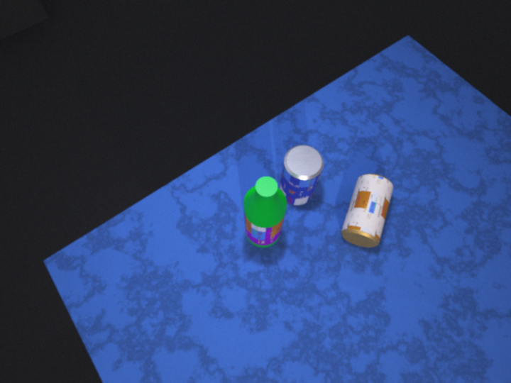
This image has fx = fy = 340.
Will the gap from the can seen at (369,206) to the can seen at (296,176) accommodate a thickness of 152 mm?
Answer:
no
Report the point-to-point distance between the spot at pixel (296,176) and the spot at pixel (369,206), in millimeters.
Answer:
about 145 mm
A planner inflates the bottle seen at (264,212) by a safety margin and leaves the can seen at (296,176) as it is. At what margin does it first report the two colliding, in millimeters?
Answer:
about 40 mm
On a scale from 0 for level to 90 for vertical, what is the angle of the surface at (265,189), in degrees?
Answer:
about 0°
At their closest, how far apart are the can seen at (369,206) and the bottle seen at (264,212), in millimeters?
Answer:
about 107 mm
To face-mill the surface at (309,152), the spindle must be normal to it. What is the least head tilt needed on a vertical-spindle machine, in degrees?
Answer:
about 0°
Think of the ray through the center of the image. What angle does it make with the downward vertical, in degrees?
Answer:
about 24°
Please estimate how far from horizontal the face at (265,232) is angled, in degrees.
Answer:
about 90°
